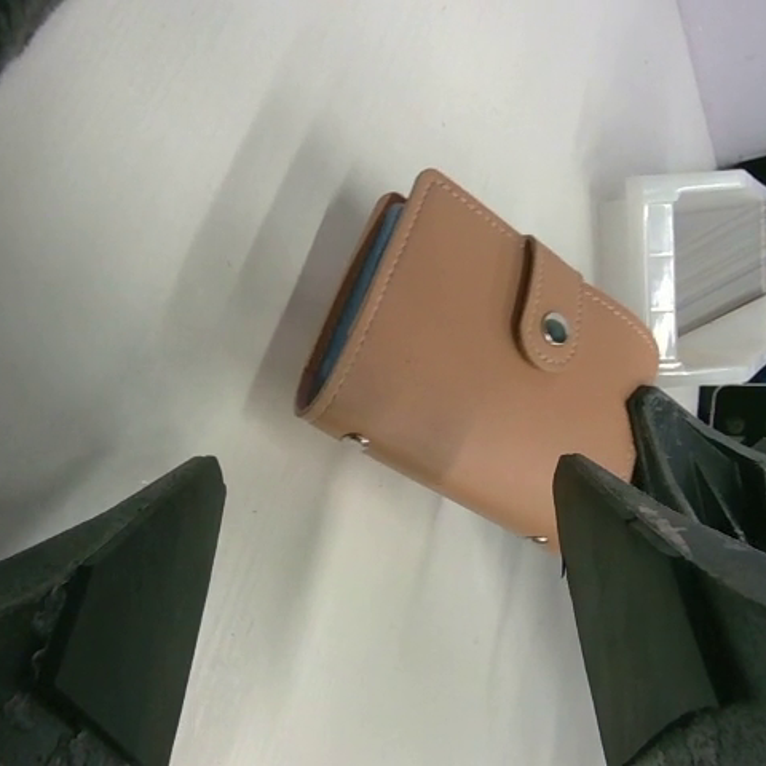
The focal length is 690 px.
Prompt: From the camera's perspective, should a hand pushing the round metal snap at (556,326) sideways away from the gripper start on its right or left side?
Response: left

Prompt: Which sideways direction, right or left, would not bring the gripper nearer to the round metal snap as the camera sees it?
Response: left

